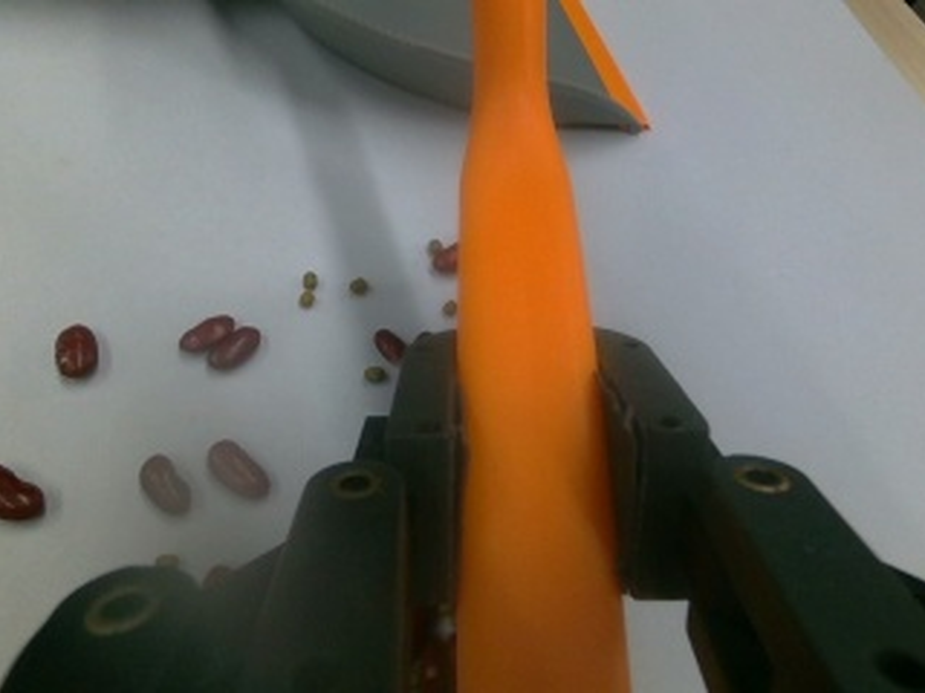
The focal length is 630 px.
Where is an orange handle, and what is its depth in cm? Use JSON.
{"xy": [541, 628], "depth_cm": 7.3}
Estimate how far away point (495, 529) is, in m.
0.079
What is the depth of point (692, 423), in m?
0.076
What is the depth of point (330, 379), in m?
0.164
